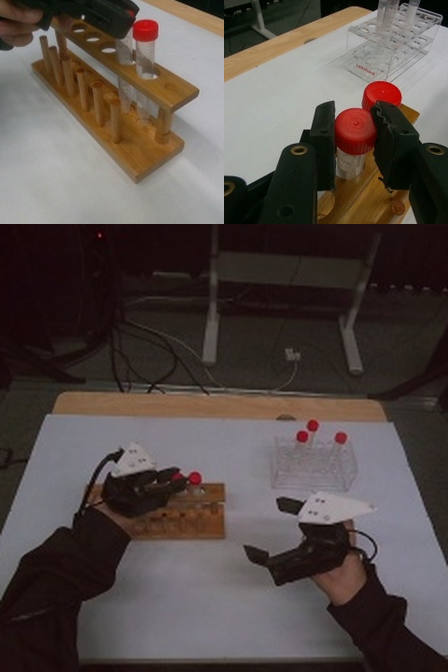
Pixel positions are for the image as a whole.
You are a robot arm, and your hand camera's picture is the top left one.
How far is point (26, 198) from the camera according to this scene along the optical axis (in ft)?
0.80

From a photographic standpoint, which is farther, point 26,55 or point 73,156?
point 26,55

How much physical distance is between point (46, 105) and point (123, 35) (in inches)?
6.35

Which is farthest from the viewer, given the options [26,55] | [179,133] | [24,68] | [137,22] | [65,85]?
[26,55]

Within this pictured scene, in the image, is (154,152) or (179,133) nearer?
(154,152)

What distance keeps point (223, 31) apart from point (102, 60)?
350 millimetres

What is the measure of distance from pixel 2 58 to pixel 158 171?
0.32 meters

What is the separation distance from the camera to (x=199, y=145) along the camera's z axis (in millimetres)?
287

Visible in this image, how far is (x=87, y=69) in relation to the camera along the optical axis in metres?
0.36

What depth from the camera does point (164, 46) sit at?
0.44m

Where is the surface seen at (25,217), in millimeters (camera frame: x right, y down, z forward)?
(-79, 96, 229)

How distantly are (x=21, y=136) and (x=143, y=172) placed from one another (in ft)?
0.49

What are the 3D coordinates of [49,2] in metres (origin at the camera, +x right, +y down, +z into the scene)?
(-0.049, -0.085, 0.194)

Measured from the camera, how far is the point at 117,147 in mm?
268

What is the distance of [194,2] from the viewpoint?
151.0cm

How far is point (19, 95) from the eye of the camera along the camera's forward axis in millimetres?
352

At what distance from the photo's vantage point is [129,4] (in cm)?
22.6
